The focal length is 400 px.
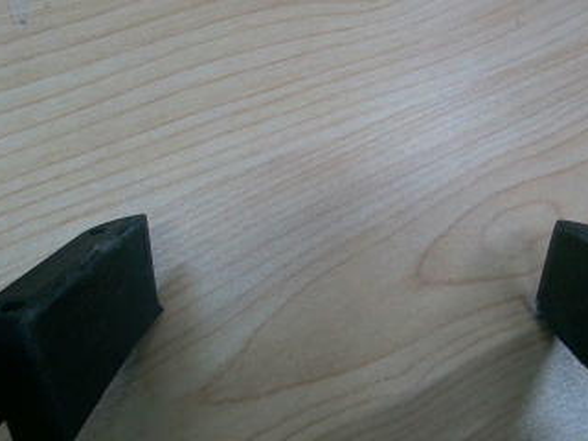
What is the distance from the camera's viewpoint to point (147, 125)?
0.12 meters

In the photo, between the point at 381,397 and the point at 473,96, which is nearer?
the point at 381,397

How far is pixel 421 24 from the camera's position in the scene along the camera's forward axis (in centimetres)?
13.5

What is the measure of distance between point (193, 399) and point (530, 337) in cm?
7.8

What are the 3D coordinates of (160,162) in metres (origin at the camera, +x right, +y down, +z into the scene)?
(-0.037, -0.016, 0.113)

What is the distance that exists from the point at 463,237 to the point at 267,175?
0.06m

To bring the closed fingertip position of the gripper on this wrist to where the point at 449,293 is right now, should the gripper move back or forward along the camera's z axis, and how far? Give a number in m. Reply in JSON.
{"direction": "back", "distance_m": 0.017}

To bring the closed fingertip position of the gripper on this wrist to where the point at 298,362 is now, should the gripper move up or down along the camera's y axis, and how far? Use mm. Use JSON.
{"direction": "down", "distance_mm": 25}

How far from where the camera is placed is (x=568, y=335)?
76mm

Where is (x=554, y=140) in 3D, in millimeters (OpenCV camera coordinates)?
(77, -24, 114)

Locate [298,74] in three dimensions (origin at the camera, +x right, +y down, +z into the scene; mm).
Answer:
(2, -46, 126)

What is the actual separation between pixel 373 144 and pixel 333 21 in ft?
0.17

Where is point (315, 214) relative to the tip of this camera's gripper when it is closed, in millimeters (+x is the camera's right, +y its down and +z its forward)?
(-8, -9, -8)

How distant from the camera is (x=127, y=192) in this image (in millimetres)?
110

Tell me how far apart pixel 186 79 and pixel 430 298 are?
3.82 inches

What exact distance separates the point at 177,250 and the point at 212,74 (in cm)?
6.0

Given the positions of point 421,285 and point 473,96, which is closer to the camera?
point 421,285

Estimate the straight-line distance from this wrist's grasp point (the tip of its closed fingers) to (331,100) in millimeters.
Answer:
45

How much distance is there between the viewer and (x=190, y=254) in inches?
4.00

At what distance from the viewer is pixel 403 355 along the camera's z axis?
90 mm

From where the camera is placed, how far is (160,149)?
0.379ft

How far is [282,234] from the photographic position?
10.3cm

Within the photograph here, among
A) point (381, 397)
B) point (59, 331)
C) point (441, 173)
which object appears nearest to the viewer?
point (59, 331)

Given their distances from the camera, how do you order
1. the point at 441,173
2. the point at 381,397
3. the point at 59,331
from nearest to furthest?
the point at 59,331, the point at 381,397, the point at 441,173

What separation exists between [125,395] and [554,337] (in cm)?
9.8

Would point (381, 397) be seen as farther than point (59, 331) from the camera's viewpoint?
Yes

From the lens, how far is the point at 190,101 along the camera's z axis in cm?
12.3
